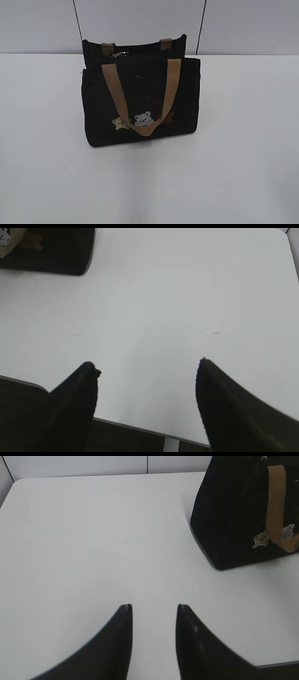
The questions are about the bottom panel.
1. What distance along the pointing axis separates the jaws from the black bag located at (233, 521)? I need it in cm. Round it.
About 27cm, forward only.
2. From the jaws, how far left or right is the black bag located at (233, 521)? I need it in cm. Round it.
Approximately 13cm right.
